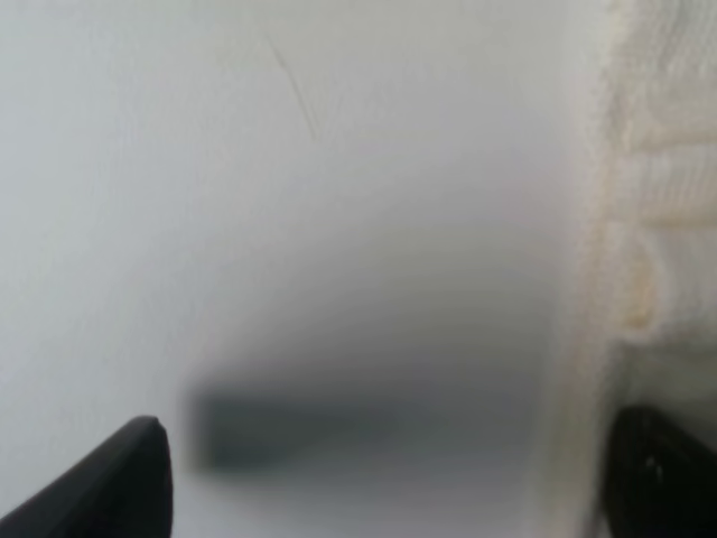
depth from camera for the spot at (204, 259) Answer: 11.6 centimetres
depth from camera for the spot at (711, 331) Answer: 10.6 centimetres
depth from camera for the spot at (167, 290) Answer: 11.8 centimetres
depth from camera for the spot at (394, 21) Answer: 10.1 centimetres
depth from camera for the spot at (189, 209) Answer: 11.3 centimetres
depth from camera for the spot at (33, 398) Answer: 12.8 centimetres
